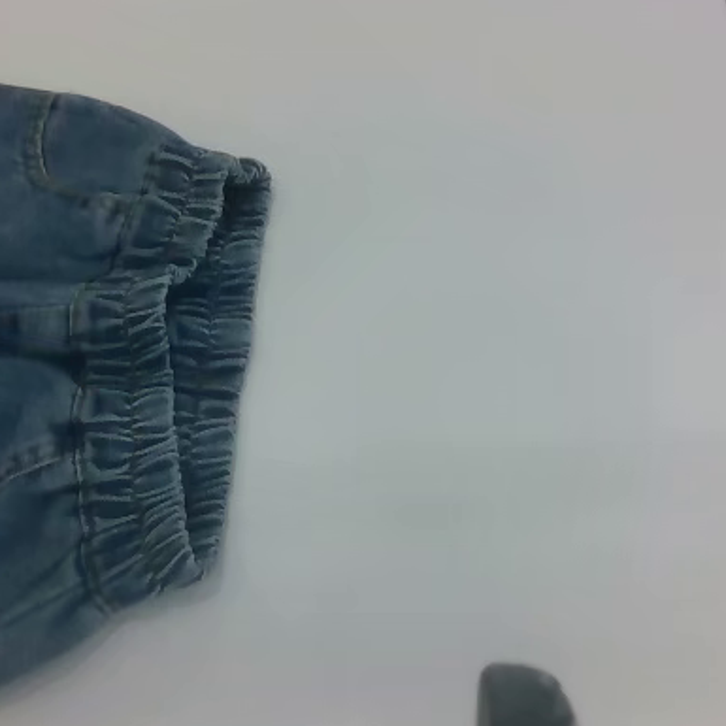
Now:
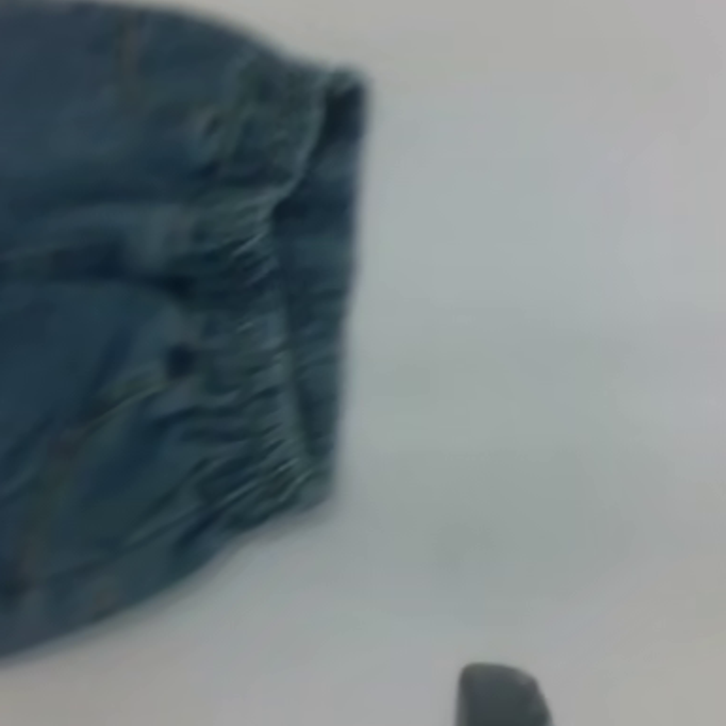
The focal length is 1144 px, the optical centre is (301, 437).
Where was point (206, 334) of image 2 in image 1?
[97, 410]
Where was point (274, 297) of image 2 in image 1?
[169, 375]
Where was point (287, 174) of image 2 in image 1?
[191, 256]
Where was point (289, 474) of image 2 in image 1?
[174, 546]
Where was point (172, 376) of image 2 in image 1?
[61, 450]
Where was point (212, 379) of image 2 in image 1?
[102, 454]
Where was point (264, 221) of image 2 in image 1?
[164, 300]
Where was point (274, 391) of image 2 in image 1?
[164, 465]
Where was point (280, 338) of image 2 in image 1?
[171, 415]
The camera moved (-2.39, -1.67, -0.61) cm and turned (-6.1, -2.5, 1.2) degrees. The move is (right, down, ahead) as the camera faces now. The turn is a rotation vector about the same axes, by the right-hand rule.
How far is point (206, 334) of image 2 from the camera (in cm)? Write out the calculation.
Match in image 1: (97, 410)
Lens distortion: small
With the camera's turn undone = (97, 410) rotated by (6.1, 2.5, -1.2) degrees = (145, 292)
Parallax in x = 145 − 206 = -61 px
Pixels from centre = 145 − 301 = -156 px
Depth = (focal length × move right − pixels from centre × move ahead) / parallax = (1144 × (-2.39) − (-156) × (-0.61)) / (-61) = (-2734.16 − 95.16) / (-61) = -2829.32 / (-61) = 46.4 cm
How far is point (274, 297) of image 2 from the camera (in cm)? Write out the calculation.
Match in image 1: (169, 375)
Lens distortion: small
With the camera's turn undone = (169, 375) rotated by (6.1, 2.5, -1.2) degrees = (216, 254)
Parallax in x = 216 − 274 = -58 px
Pixels from centre = 216 − 301 = -85 px
Depth = (focal length × move right − pixels from centre × move ahead) / parallax = (1144 × (-2.39) − (-85) × (-0.61)) / (-58) = (-2734.16 − 51.85) / (-58) = -2786.01 / (-58) = 48.0 cm
